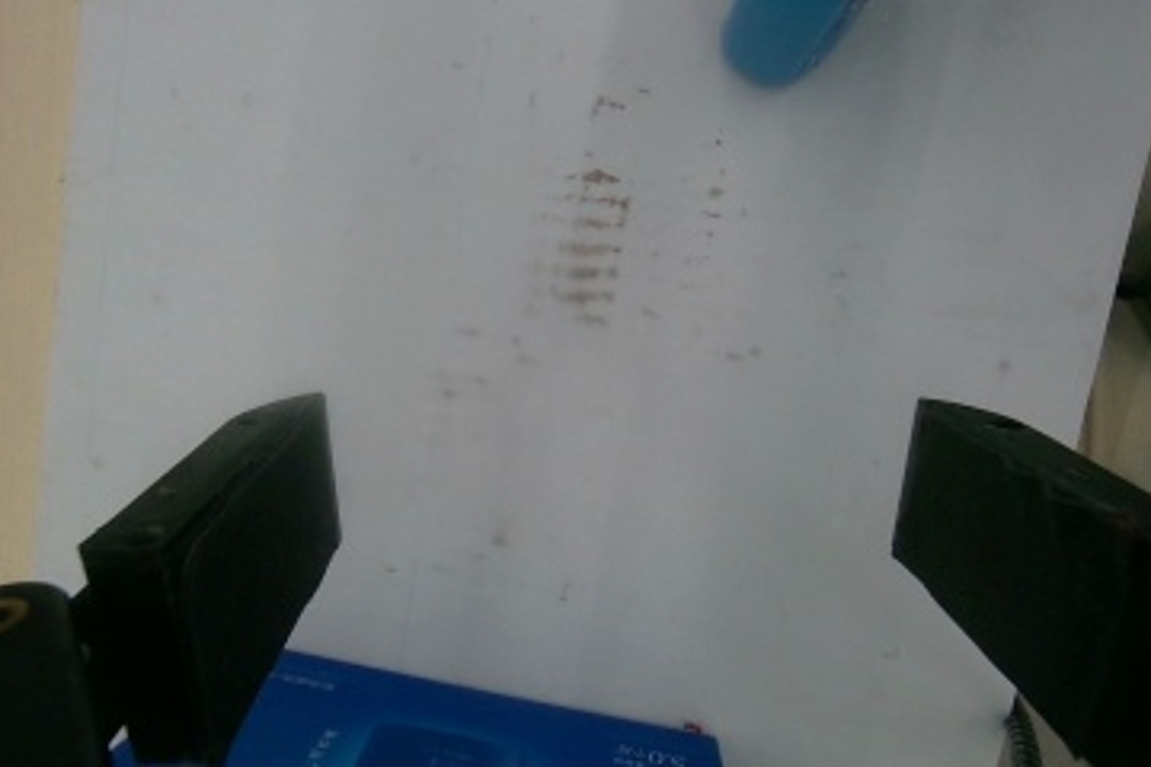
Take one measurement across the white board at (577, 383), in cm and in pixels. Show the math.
Real size ≈ 50.1 cm
Edge pixels: (52, 383), (1085, 383)
Apparent size = 1085 − 52 = 1033 px
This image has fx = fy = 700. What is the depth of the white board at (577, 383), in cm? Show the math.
Depth = focal length × real size ÷ apparent size = 700 × 50.1 ÷ 1033 = 33.9 cm
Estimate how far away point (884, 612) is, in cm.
33.2
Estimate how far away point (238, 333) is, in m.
0.342
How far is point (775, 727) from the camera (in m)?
0.342
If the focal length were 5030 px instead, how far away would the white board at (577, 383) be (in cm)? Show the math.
Depth = focal length × real size ÷ apparent size = 5030 × 50.1 ÷ 1033 = 244.0 cm
